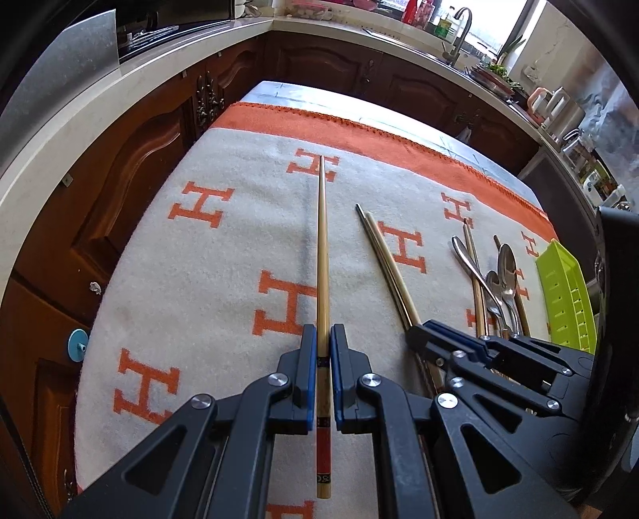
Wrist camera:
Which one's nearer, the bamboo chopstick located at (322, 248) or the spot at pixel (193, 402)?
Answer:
The spot at pixel (193, 402).
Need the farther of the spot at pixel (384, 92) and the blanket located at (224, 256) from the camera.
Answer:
The spot at pixel (384, 92).
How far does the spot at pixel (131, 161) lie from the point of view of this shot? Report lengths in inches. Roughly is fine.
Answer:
8 inches.
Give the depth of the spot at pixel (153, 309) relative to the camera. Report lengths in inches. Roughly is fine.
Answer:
5 inches.
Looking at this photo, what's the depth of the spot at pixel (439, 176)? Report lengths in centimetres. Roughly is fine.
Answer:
28 centimetres.
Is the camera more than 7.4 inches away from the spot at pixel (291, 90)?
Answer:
Yes.
